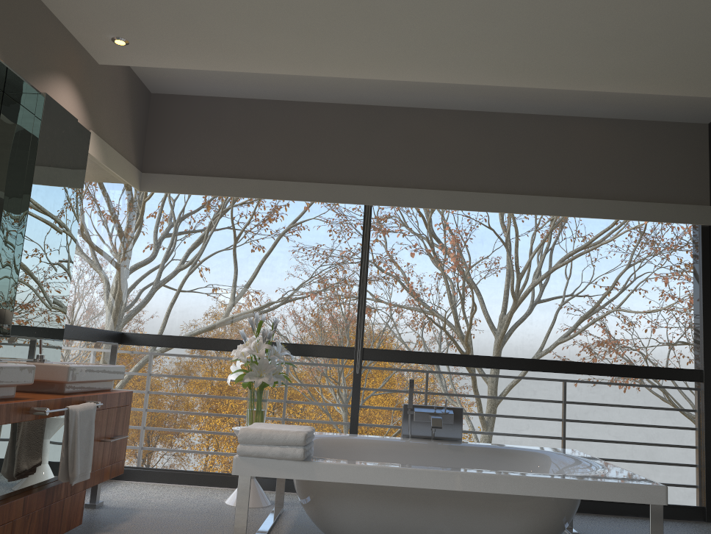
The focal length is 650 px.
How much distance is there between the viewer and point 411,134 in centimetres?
514

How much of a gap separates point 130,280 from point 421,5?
17.5ft

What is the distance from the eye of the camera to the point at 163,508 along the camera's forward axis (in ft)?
13.3

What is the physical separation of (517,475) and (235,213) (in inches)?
206

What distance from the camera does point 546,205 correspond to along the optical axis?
501 centimetres

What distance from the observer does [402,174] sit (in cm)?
510

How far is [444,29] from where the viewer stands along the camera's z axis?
3542 mm

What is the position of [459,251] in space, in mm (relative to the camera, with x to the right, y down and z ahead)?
(2912, -422, 18202)

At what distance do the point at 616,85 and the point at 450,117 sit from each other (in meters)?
1.40

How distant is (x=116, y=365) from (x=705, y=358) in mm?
4130

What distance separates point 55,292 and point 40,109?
41.6 inches

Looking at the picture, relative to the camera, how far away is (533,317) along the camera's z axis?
22.0 feet

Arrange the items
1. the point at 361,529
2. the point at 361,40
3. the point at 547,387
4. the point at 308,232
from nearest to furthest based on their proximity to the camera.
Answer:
1. the point at 361,529
2. the point at 361,40
3. the point at 547,387
4. the point at 308,232

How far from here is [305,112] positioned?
17.0ft

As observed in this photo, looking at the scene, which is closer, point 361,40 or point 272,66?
point 361,40

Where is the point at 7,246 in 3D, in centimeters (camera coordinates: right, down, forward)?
(-184, -11, 347)

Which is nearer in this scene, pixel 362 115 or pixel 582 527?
pixel 582 527

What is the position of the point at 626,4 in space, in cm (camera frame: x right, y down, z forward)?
(134, -129, 319)

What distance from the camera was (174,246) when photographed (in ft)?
68.6

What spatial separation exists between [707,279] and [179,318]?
5188mm

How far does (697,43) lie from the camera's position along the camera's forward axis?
350 centimetres

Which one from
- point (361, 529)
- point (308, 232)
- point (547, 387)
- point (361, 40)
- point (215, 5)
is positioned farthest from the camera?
point (308, 232)

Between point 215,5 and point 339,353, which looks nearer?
point 215,5
